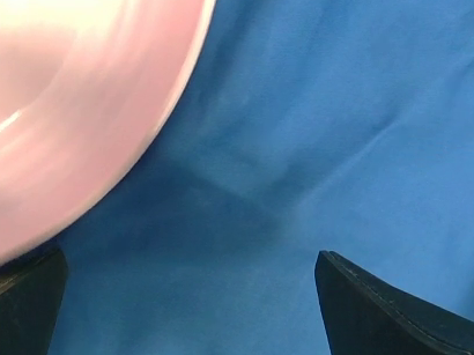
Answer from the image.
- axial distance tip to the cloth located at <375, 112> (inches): 2.2
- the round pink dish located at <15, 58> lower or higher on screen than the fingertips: higher
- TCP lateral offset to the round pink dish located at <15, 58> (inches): left: 1.9
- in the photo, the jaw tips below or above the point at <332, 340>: above
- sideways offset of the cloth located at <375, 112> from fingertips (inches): right: 2.8
